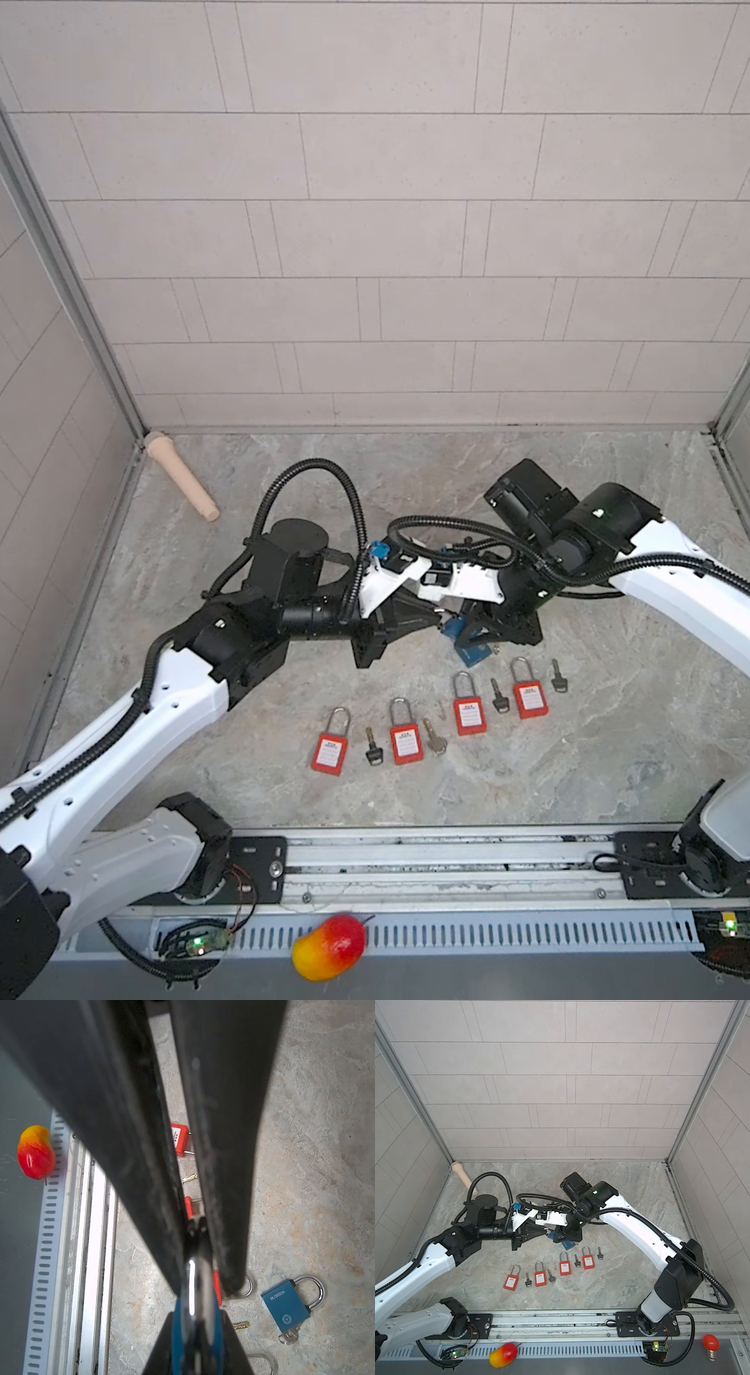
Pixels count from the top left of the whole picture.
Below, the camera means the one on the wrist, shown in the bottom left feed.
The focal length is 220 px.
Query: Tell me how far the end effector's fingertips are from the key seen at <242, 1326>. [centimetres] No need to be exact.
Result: 22
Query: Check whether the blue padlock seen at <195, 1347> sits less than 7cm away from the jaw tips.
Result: Yes.
